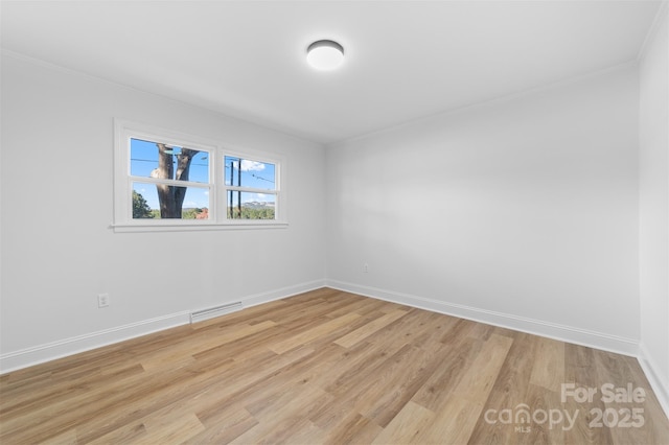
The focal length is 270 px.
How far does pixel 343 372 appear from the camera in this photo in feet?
6.83

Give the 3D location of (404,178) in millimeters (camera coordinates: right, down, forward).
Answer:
(997, -637, 3834)

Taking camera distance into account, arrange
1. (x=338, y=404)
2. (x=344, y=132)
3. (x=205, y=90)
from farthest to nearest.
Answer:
1. (x=344, y=132)
2. (x=205, y=90)
3. (x=338, y=404)

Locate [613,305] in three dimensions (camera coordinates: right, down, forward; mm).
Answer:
(2500, 746, 2400)

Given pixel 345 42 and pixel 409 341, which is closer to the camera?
pixel 345 42

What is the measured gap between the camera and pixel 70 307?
2398mm

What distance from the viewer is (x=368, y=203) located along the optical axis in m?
4.24

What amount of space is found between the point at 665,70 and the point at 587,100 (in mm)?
808

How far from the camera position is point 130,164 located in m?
2.79

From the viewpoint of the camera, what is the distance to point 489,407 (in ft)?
5.51

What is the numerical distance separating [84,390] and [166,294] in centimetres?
115

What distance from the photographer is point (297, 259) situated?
4.40 m

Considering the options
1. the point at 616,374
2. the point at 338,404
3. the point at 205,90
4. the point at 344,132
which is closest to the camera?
the point at 338,404

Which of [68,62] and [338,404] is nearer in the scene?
[338,404]

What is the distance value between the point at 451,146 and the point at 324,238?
8.38ft

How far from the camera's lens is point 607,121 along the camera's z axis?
2428mm

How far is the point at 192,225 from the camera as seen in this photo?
10.5 feet

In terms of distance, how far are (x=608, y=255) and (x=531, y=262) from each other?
0.58 m

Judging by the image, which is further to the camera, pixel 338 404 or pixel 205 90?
pixel 205 90

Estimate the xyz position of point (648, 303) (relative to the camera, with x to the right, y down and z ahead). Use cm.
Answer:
(245, 63, 209)

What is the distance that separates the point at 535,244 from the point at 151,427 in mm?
3500

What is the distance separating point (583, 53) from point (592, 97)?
0.50 meters

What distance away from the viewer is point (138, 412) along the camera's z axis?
65.4 inches
